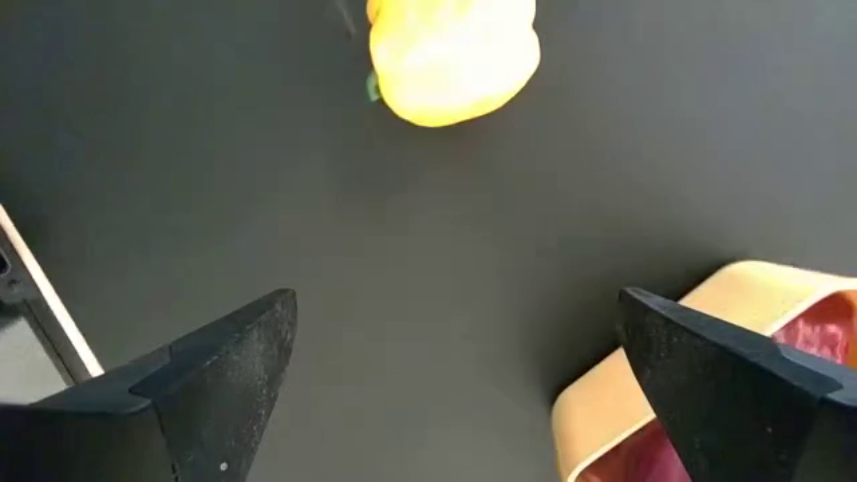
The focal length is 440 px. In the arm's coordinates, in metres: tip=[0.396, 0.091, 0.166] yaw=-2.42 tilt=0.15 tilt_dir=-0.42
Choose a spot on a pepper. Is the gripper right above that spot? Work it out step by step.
Pepper: at (453, 56)
Spot straight below the gripper: (460, 208)
Error right in the image ≈ -0.006 m
Error up in the image ≈ 0.078 m
Image right, in the arm's axes = (cos(yaw), sin(yaw)) = (cos(-2.42), sin(-2.42)) = (-0.751, -0.661)
Image up, in the arm's axes = (-sin(yaw), cos(yaw)) = (0.661, -0.751)
Move = error right * image right + error up * image up = -0.006 * (-0.751, -0.661) + 0.078 * (0.661, -0.751) = (0.056, -0.055) m
New position = tip + move = (0.396, 0.091) + (0.056, -0.055) = (0.452, 0.036) m
Distance to move = sqrt(0.056^2 + (-0.055)^2) = 0.078 m
Lined up (within 0.02 m)? 0.078 >= 0.02, so no
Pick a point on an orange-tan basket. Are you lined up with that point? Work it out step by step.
Orange-tan basket: at (630, 400)
Spot straight below the gripper: (460, 208)
Error right in the image ≈ 0.099 m
Error up in the image ≈ -0.103 m
Image right, in the arm's axes = (cos(yaw), sin(yaw)) = (cos(-2.42), sin(-2.42)) = (-0.751, -0.661)
Image up, in the arm's axes = (-sin(yaw), cos(yaw)) = (0.661, -0.751)
Move = error right * image right + error up * image up = 0.099 * (-0.751, -0.661) + (-0.103) * (0.661, -0.751) = (-0.142, 0.012) m
New position = tip + move = (0.396, 0.091) + (-0.142, 0.012) = (0.254, 0.103) m
Distance to move = sqrt((-0.142)^2 + 0.012^2) = 0.143 m
Lined up (within 0.02 m)? 0.143 >= 0.02, so no
